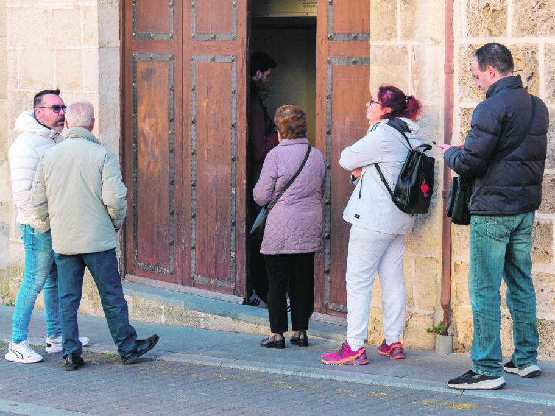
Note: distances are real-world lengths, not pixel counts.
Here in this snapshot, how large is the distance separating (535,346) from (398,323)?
1.34 m

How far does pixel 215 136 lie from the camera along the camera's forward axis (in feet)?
43.2

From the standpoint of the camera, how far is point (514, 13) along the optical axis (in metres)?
9.98

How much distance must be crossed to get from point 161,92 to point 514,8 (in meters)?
4.47

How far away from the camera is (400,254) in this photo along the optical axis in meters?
10.4

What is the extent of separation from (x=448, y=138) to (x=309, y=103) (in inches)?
214

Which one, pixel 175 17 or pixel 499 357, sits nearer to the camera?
pixel 499 357

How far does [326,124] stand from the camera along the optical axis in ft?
39.3

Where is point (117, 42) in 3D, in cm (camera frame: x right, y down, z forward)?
(-144, -149, 1374)

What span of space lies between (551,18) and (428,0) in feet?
3.41

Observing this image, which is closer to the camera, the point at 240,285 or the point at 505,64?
the point at 505,64

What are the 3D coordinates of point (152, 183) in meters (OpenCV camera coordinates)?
(-1.14, -0.23, 13.86)

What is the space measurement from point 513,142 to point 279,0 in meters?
6.71

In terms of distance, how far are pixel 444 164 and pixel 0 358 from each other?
3497 mm

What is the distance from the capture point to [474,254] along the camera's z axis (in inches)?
355

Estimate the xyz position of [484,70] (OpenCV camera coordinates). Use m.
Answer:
(1.20, -0.80, 8.86)

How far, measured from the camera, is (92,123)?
1038 cm

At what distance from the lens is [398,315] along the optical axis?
34.2ft

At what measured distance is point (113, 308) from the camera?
10.3 m

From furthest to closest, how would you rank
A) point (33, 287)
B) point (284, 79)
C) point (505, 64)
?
1. point (284, 79)
2. point (33, 287)
3. point (505, 64)

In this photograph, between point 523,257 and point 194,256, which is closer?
point 523,257

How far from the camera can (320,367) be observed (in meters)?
10.2

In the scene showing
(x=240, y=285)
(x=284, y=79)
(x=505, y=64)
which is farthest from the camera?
(x=284, y=79)
